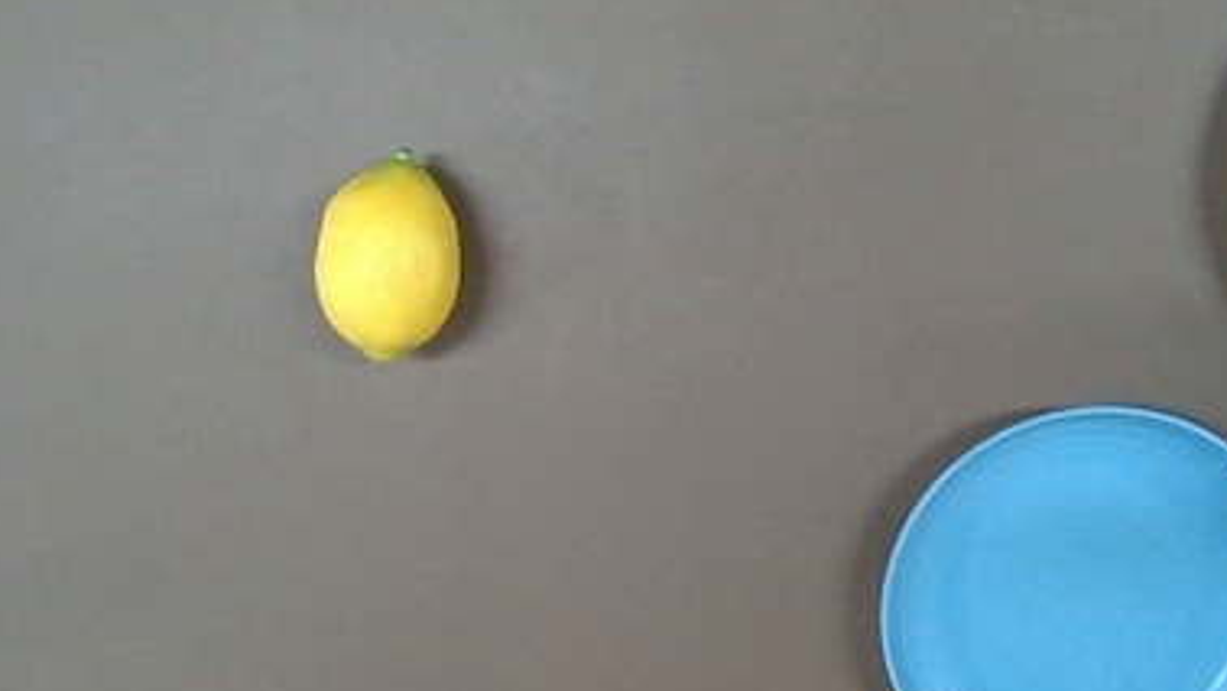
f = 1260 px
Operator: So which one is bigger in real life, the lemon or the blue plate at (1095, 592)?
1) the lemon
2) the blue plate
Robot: 2
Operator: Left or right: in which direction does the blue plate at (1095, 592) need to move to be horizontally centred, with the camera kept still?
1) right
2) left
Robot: 2
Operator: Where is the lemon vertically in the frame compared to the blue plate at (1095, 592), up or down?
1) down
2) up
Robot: 2
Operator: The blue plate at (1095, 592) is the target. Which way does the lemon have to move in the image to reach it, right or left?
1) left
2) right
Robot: 2
